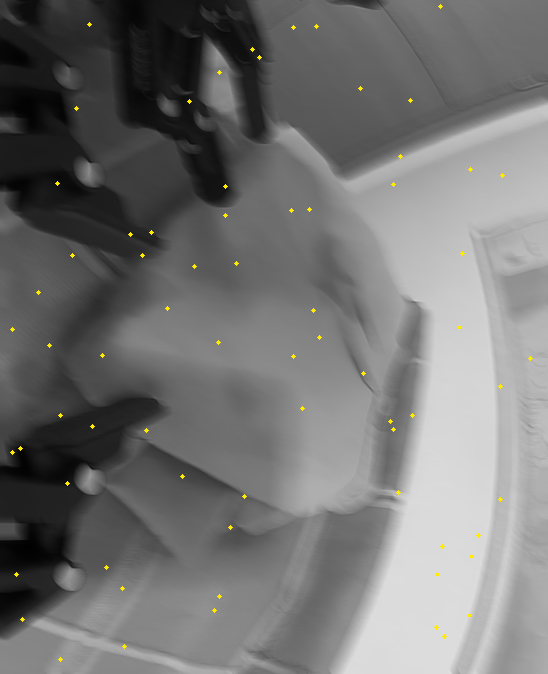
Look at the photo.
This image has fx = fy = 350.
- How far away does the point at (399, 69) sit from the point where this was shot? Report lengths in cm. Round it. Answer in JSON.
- {"estimate_cm": 82}
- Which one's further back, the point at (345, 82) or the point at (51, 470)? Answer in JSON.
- {"estimate": "point at (345, 82)"}
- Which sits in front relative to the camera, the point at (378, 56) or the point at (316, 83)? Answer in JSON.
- {"estimate": "point at (378, 56)"}
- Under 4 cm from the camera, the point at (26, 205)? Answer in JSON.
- {"estimate": false}
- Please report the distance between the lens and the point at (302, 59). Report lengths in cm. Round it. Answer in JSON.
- {"estimate_cm": 85}
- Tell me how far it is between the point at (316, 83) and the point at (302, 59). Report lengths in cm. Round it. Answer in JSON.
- {"estimate_cm": 10}
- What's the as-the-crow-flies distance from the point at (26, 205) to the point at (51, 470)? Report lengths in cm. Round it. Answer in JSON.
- {"estimate_cm": 6}
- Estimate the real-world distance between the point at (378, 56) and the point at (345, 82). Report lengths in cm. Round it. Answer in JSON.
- {"estimate_cm": 15}
